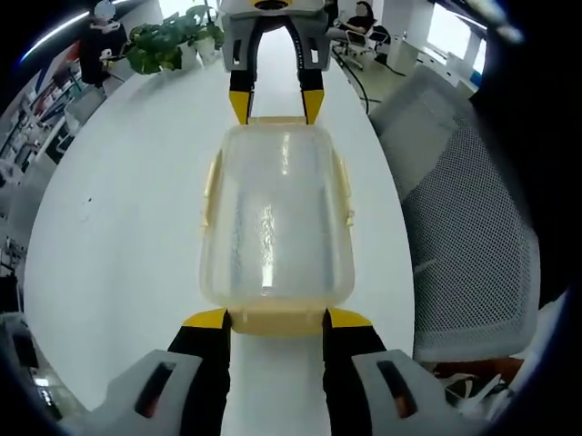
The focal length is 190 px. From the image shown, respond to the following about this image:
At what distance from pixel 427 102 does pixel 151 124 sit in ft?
1.950

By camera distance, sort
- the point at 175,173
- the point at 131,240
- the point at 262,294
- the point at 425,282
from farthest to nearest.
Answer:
1. the point at 175,173
2. the point at 131,240
3. the point at 425,282
4. the point at 262,294

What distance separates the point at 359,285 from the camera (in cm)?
19.8

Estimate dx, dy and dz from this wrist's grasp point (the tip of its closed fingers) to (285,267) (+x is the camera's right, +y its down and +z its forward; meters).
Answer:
(0.001, -0.009, 0.039)

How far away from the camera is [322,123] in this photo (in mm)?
317

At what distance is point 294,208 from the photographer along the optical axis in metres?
0.186

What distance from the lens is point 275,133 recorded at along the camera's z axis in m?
0.198

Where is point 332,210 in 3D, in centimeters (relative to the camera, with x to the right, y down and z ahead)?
(4.5, -0.9, 18.7)

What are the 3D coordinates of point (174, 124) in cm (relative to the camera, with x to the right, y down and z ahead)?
(-24.9, -21.0, 33.5)

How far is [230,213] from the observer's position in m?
0.183

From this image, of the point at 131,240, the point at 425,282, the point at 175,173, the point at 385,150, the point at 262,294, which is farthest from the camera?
the point at 385,150

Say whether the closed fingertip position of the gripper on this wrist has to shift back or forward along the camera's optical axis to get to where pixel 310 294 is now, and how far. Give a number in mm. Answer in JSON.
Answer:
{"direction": "forward", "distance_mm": 29}

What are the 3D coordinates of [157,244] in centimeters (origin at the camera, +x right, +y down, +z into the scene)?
(-17.7, 3.5, 22.1)

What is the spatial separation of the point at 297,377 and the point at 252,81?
1.013 ft

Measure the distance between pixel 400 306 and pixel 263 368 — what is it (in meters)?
0.172

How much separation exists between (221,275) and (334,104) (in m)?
0.387

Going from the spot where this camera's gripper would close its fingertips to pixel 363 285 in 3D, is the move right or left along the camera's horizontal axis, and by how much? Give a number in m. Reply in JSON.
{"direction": "right", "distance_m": 0.089}

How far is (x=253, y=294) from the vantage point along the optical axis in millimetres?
153

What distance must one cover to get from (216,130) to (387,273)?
0.358 m

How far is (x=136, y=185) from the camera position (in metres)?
0.267

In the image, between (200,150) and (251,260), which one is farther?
(200,150)

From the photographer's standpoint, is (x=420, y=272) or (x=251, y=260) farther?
(x=420, y=272)

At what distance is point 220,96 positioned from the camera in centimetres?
37.5

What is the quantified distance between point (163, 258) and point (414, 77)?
495mm

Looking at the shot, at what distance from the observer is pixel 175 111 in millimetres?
363

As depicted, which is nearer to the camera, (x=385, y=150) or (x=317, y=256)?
(x=317, y=256)

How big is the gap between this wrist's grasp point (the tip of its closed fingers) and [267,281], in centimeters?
3.7
